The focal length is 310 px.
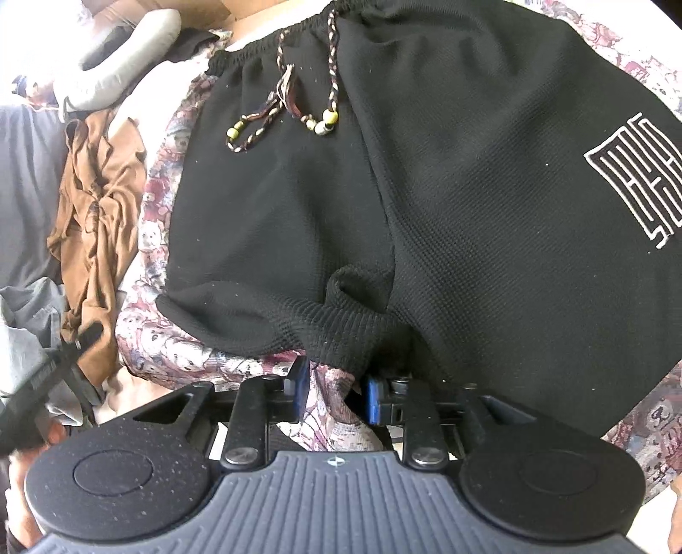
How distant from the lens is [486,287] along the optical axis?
0.523 feet

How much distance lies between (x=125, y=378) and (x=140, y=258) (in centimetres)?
15.9

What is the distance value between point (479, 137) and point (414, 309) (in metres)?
0.119

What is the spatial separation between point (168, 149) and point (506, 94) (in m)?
0.362

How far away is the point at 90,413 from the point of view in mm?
375

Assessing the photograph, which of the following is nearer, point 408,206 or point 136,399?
point 408,206

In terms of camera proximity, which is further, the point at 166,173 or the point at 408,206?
the point at 166,173

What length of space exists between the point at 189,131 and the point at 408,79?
27.3 centimetres

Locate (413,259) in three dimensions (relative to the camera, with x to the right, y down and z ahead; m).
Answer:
(0.042, -0.018, 0.174)

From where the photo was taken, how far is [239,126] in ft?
0.969

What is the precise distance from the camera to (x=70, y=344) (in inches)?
13.58

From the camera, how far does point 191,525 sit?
0.118 feet

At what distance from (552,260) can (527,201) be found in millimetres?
37

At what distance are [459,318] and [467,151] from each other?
10.5 cm

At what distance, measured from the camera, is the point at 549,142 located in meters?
0.154

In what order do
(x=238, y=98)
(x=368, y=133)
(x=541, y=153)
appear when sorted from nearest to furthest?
(x=541, y=153)
(x=368, y=133)
(x=238, y=98)

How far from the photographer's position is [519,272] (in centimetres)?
15.4

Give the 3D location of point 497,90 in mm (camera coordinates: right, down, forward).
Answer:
(114, -143, 172)

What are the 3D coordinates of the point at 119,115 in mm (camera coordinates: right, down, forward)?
(-381, -307, 395)

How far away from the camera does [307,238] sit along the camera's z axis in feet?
0.726

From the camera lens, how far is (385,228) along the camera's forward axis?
19.1 cm

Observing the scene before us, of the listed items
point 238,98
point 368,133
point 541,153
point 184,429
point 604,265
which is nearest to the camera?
point 184,429

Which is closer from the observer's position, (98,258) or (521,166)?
(521,166)
